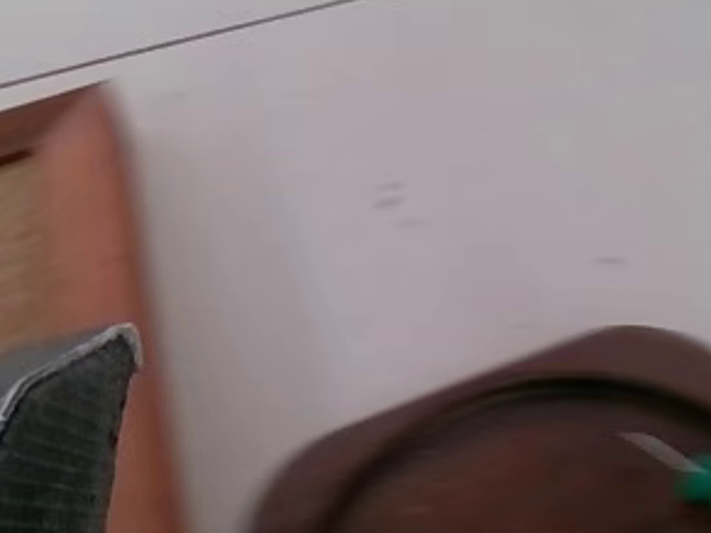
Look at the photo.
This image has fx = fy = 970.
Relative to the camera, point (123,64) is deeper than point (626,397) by 106 mm.
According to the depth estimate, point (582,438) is 158 mm from the camera.
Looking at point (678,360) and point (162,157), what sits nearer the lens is point (678,360).
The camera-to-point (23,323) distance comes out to 193 mm.
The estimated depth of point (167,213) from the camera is 226 mm.
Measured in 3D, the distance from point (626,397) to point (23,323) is 117 mm.
